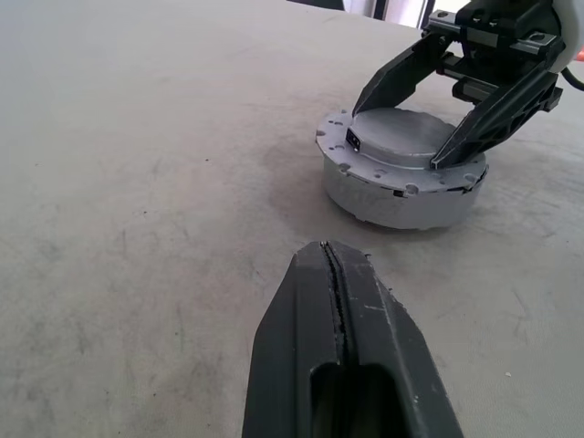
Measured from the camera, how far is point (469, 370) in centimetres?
13.9

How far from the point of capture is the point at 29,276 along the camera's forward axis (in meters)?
0.162

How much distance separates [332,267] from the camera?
7.9 cm

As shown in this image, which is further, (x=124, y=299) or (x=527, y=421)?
(x=124, y=299)

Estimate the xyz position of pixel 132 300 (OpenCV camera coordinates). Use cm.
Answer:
(-7.0, 3.5, 15.8)

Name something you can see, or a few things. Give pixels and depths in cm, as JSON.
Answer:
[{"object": "motor housing", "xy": [392, 195], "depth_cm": 18.0}]

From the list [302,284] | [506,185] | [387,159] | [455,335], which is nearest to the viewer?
[302,284]

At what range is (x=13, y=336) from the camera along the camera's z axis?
140mm

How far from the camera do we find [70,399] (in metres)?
0.125

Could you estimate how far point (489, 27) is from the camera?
7.29 inches

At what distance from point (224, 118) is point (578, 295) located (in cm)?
25.6

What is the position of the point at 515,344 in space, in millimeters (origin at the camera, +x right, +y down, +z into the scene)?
(94, 52, 150)

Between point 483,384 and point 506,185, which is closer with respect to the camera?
point 483,384

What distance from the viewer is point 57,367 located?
0.133 metres

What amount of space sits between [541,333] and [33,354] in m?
0.209

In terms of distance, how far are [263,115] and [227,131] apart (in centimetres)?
4.1

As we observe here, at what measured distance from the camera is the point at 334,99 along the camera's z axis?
0.335 m

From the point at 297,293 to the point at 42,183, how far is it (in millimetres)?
208
